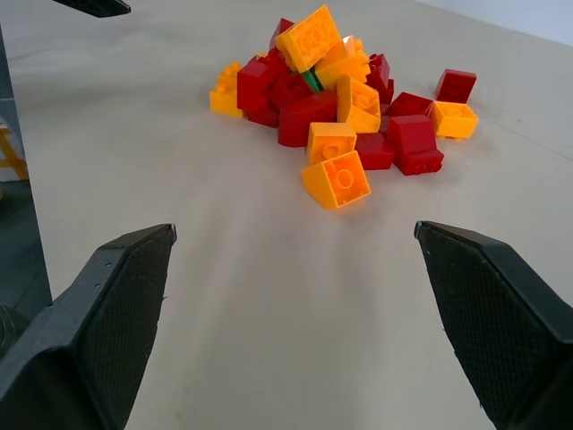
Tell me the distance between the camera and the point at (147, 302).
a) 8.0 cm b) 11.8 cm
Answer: a) 8.0 cm
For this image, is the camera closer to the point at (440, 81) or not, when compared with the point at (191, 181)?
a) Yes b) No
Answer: b) No
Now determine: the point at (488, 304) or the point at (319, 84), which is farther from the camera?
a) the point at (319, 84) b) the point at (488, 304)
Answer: a) the point at (319, 84)
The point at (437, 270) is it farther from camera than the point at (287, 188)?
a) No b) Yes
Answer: a) No
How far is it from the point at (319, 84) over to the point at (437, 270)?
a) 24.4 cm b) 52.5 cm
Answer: a) 24.4 cm
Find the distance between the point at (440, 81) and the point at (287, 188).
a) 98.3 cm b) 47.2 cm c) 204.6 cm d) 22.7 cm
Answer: d) 22.7 cm
